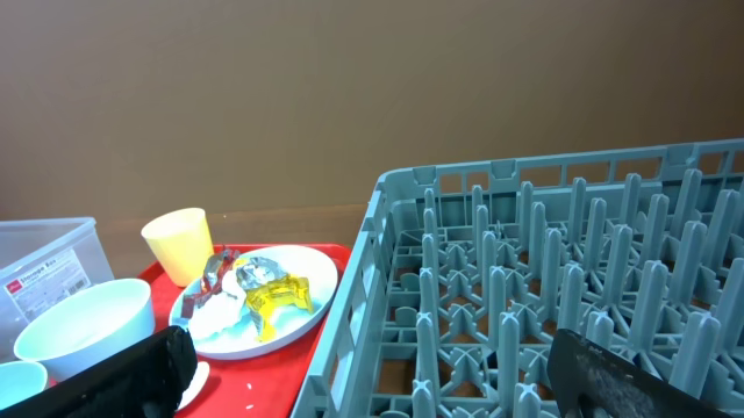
Were the photo reflected across its horizontal midline, where would the yellow cup end up, left or right? left
Should the gripper head right in the camera's view if it wants to get sideways closer to the yellow cup? no
